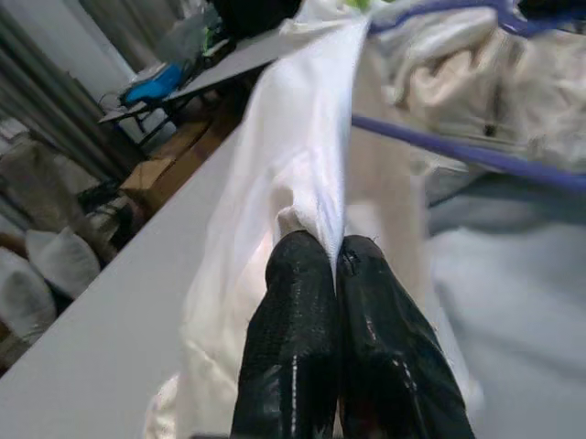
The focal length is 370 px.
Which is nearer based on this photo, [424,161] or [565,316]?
[565,316]

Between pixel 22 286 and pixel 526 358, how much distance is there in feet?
4.062

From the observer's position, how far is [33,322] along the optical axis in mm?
1050

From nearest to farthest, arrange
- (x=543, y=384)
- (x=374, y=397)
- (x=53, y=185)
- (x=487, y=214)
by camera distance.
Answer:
(x=374, y=397)
(x=543, y=384)
(x=487, y=214)
(x=53, y=185)

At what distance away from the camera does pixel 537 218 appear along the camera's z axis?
0.911ft

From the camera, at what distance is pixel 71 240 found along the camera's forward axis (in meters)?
1.136

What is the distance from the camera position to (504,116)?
28.9 centimetres

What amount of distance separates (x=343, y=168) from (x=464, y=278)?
21.2cm

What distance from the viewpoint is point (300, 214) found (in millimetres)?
90

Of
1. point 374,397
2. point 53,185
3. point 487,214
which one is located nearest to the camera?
point 374,397

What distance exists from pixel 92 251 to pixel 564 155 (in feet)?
4.151

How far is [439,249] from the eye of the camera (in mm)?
302

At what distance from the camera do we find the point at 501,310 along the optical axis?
244 millimetres

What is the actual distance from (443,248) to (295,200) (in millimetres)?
240

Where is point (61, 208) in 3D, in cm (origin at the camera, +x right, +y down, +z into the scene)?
(-73.1, -3.7, 114.8)

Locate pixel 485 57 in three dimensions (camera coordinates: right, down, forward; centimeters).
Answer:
(15.4, -13.3, 29.8)

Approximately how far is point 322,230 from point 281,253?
0.012 metres

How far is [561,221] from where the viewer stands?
26.7cm

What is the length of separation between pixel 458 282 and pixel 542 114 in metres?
0.146

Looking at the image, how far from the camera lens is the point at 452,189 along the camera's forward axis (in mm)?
324

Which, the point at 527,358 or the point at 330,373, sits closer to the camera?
the point at 330,373

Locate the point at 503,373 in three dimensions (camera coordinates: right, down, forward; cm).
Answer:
(12.3, 9.1, 21.8)

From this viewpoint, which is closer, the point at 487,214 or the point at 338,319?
the point at 338,319
